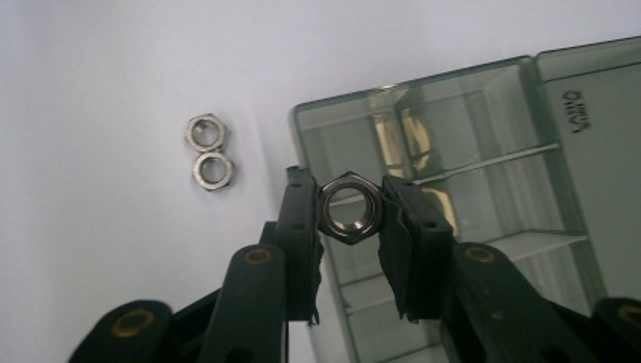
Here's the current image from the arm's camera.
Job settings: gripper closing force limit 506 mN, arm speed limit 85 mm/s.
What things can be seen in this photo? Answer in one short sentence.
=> There are three metal hex nuts, a clear divided plastic box and a pair of dark gripper fingers.
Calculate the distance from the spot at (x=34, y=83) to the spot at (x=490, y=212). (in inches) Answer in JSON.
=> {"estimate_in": 10.8}
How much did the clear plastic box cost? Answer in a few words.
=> Can't tell from the photo.
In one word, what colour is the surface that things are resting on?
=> White
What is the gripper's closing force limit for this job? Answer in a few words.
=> 506 mN
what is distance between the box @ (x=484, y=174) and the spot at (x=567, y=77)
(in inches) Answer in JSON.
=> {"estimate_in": 2.9}
